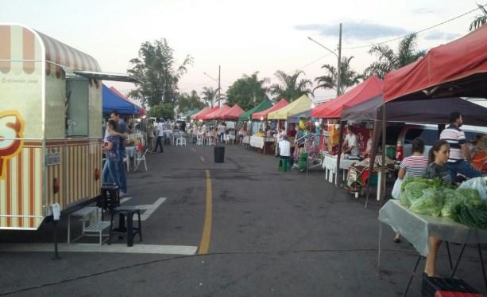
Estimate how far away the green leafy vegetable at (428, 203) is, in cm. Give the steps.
Opposite edges: (409, 206), (442, 206)
Actual size ≈ 32.2 cm
Apparent size = 442 - 409 = 33 px
Focal length ≈ 460 px
Depth = focal length * actual size / apparent size = 460 * 32.2 / 33 = 448.8 cm
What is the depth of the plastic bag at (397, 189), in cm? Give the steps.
Opposite edges: (398, 178), (394, 199)
Actual size ≈ 32.8 cm
Apparent size = sqrt((398 - 394)^2 + (199 - 178)^2) = 21 px
Depth = focal length * actual size / apparent size = 460 * 32.8 / 21 = 718.5 cm
